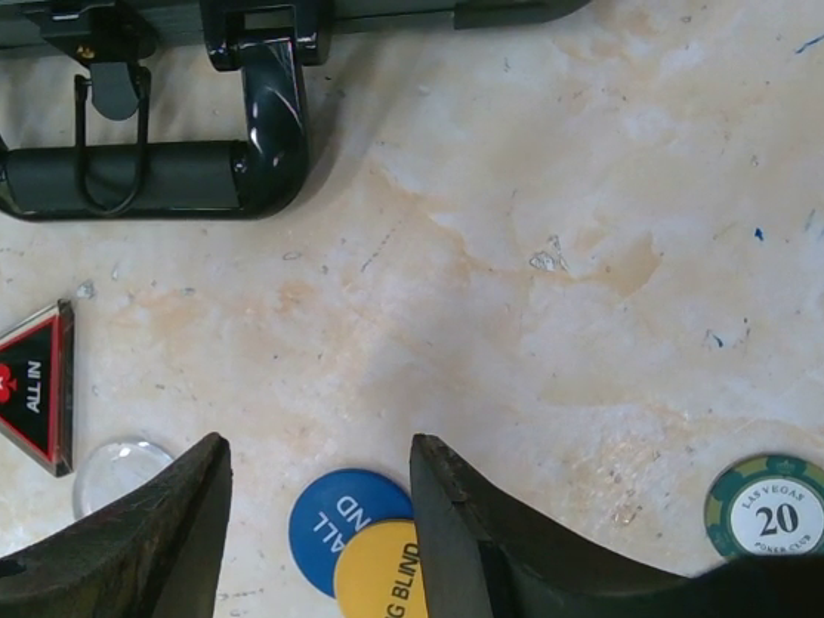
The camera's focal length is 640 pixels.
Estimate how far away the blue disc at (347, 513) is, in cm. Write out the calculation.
True span ≈ 4.7 cm
Edge pixels: (297, 565), (384, 476)
Span in the image = √((384 − 297)² + (565 − 476)²) = 124 px
Distance = focal length × true span / span in the image = 640 × 4.7 / 124 = 24.3 cm
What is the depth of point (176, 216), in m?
0.23
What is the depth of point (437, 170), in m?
0.21
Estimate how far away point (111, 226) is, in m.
0.24
